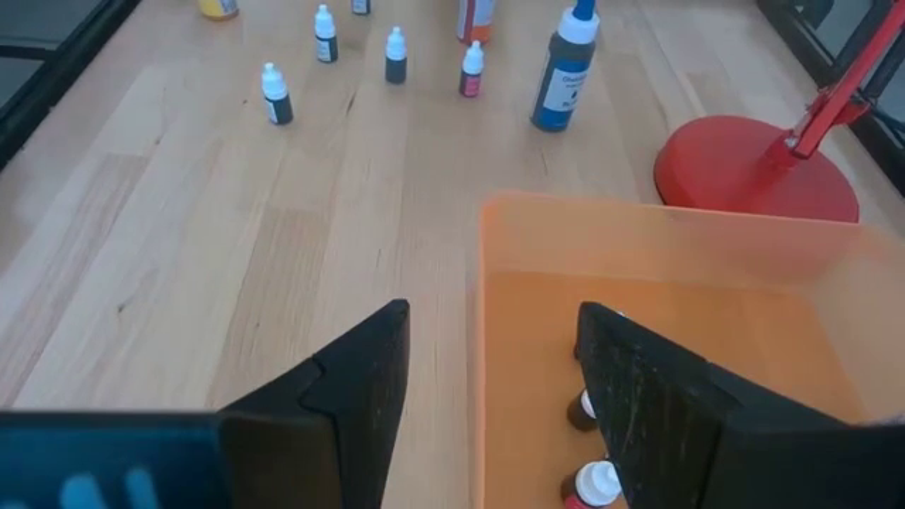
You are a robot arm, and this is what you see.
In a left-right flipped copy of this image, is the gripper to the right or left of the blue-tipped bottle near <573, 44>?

Right

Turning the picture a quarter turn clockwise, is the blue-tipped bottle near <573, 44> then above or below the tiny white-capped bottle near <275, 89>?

Below

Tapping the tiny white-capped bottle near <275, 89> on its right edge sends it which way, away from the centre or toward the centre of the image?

Away from the centre

